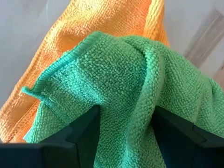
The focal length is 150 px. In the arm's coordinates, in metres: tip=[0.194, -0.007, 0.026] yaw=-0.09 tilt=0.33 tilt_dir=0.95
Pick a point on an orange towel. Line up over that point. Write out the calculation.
Orange towel: at (79, 28)
Where the gripper would land: (126, 111)
Gap right in the image: about -0.034 m
Gap up in the image: about 0.063 m
Image right, in the arm's axes = (cos(yaw), sin(yaw)) = (cos(-0.09), sin(-0.09)) = (0.996, -0.090)
Image up, in the arm's axes = (-sin(yaw), cos(yaw)) = (0.090, 0.996)
Move = gap right * image right + gap up * image up = -0.034 * (0.996, -0.090) + 0.063 * (0.090, 0.996) = (-0.028, 0.066) m
Target = tip + move = (0.194, -0.007) + (-0.028, 0.066) = (0.166, 0.059) m
Length of the move = sqrt((-0.028)^2 + 0.066^2) = 0.072 m
Lined up to begin with (within 0.02 m)? 0.072 >= 0.02, so no
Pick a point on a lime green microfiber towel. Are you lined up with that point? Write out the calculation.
Lime green microfiber towel: at (121, 74)
Where the gripper would land: (126, 111)
Gap right in the image: about -0.007 m
Gap up in the image: about 0.026 m
Image right, in the arm's axes = (cos(yaw), sin(yaw)) = (cos(-0.09), sin(-0.09)) = (0.996, -0.090)
Image up, in the arm's axes = (-sin(yaw), cos(yaw)) = (0.090, 0.996)
Move = gap right * image right + gap up * image up = -0.007 * (0.996, -0.090) + 0.026 * (0.090, 0.996) = (-0.005, 0.027) m
Target = tip + move = (0.194, -0.007) + (-0.005, 0.027) = (0.189, 0.020) m
Length of the move = sqrt((-0.005)^2 + 0.027^2) = 0.027 m
Lined up (within 0.02 m)? 0.027 >= 0.02, so no
